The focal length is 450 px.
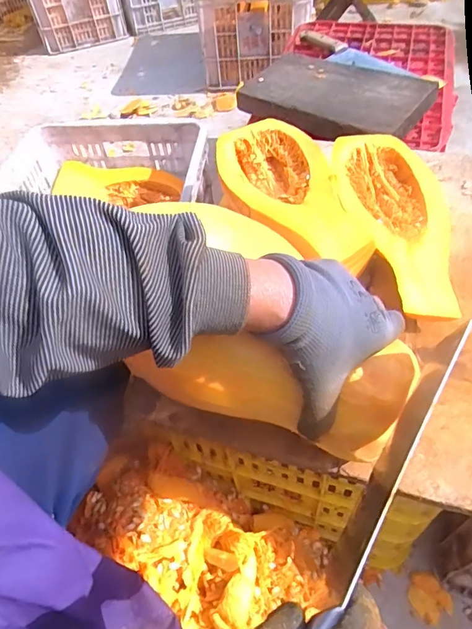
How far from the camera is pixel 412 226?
0.520 m

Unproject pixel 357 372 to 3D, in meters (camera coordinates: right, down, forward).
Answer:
(0.089, 0.043, 0.329)

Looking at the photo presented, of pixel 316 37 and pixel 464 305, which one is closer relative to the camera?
pixel 464 305

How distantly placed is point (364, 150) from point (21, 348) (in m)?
0.507

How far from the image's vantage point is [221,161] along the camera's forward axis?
57.3cm

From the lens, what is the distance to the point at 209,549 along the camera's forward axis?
1.635 feet

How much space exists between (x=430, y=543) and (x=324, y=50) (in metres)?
0.984

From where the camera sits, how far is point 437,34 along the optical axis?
40.13 inches

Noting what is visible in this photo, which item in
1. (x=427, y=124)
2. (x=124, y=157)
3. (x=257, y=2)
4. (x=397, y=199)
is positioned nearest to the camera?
(x=397, y=199)

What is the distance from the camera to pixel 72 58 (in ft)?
6.337

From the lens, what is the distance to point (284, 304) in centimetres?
26.8

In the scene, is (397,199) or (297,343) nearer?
(297,343)

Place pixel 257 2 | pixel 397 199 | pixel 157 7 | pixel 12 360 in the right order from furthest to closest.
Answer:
1. pixel 157 7
2. pixel 257 2
3. pixel 397 199
4. pixel 12 360

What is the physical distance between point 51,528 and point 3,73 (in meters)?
1.998

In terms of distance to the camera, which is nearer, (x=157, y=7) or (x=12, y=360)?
(x=12, y=360)

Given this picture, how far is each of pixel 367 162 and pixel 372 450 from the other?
1.301 ft

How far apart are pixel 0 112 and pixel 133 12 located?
792 mm

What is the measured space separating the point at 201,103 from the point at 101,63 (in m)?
0.653

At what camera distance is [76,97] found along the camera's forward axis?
1.678m

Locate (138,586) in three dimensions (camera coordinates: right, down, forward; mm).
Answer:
(-87, 243, 398)

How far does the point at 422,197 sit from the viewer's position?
0.548m

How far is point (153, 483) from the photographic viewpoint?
19.61 inches

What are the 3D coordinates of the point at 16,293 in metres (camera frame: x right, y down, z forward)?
(-0.107, -0.010, 0.218)
